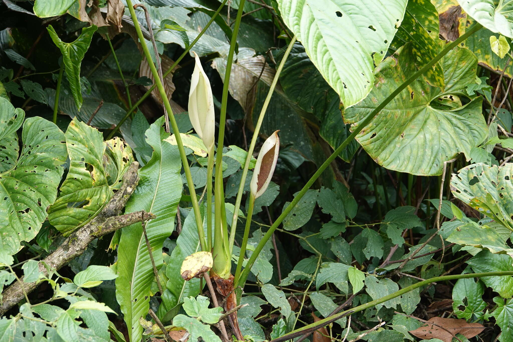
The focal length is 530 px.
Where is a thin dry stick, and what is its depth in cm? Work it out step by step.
Location: (156, 57)
Opposite edges: (142, 4), (168, 131)
Apparent size = sqrt((168 - 142)**2 + (131 - 4)**2) = 130 px
Actual size ~ 33.4 cm
Distance = focal length * actual size / apparent size = 530 * 33.4 / 130 = 136.2 cm
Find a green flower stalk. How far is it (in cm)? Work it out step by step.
Location: (204, 126)
Opposite edges: (195, 52), (210, 249)
Apparent size = sqrt((210 - 195)**2 + (249 - 52)**2) = 198 px
Actual size ~ 40.6 cm
Distance = focal length * actual size / apparent size = 530 * 40.6 / 198 = 108.7 cm
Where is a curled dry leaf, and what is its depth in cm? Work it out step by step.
Location: (196, 265)
Opposite edges: (181, 274), (211, 255)
Apparent size = sqrt((211 - 181)**2 + (274 - 255)**2) = 36 px
Actual size ~ 6.9 cm
Distance = focal length * actual size / apparent size = 530 * 6.9 / 36 = 101.6 cm
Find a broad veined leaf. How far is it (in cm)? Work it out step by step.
Location: (419, 116)
Opposite edges: (362, 145), (475, 76)
Apparent size = sqrt((475 - 362)**2 + (145 - 76)**2) = 132 px
Actual size ~ 36.1 cm
Distance = focal length * actual size / apparent size = 530 * 36.1 / 132 = 144.9 cm
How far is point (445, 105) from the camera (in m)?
1.545
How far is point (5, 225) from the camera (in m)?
1.085
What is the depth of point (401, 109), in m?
1.439
